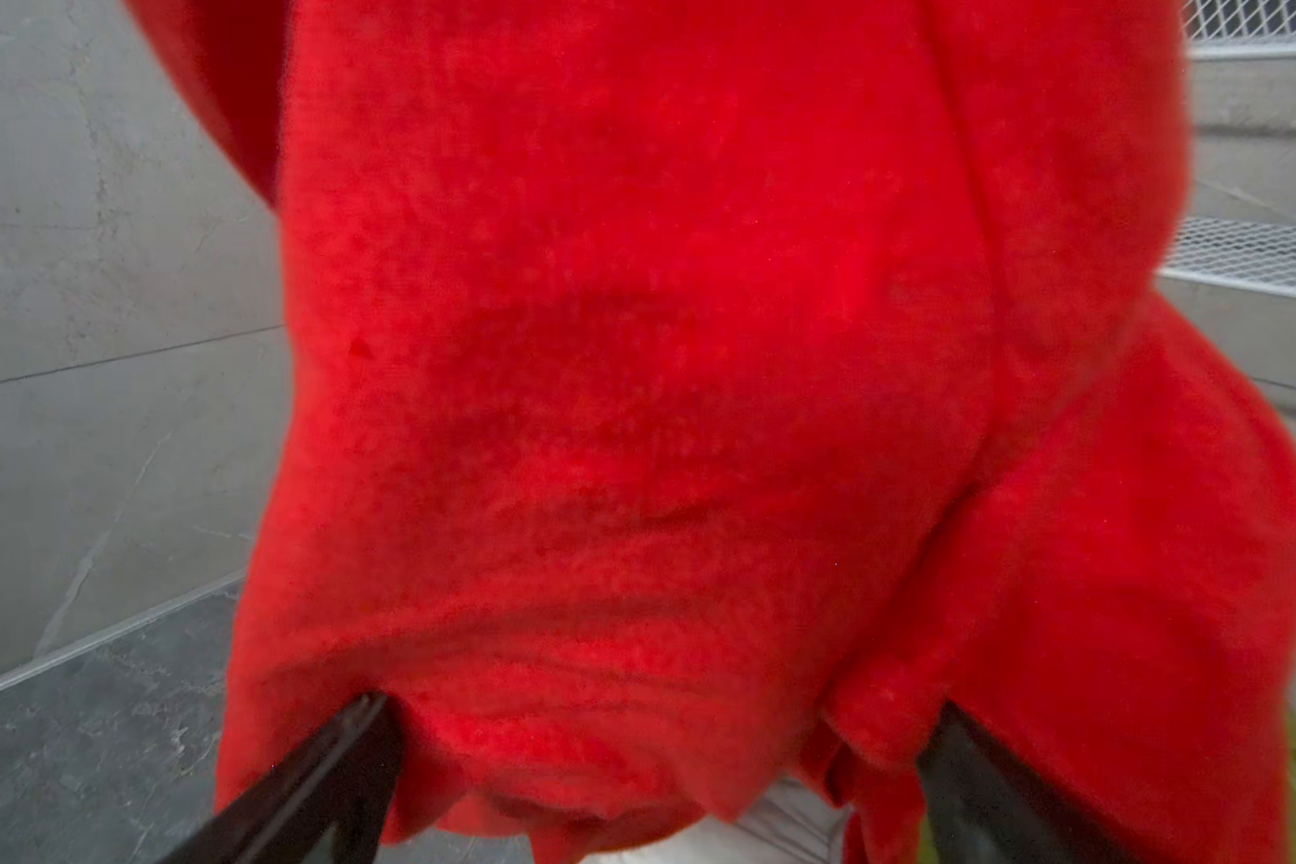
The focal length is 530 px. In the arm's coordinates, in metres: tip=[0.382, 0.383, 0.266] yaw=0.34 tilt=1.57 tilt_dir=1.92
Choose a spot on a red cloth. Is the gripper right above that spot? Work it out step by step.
Red cloth: pixel (774, 445)
Going straight down, the gripper lands at: (649, 715)
Gap right in the image ≈ 0.014 m
Gap up in the image ≈ -0.004 m
Image right, in the arm's axes = (cos(yaw), sin(yaw)) = (cos(0.34), sin(0.34)) = (0.943, 0.333)
Image up, in the arm's axes = (-sin(yaw), cos(yaw)) = (-0.333, 0.943)
Move = gap right · image right + gap up · image up = 0.014 · (0.943, 0.333) + (-0.004) · (-0.333, 0.943) = (0.015, 0.001) m
Goal = tip + move = (0.382, 0.383) + (0.015, 0.001) = (0.397, 0.384) m
Distance to move = √(0.015² + 0.001²) = 0.015 m
Lined up (within 0.02 m)? 0.015 < 0.02, so yes
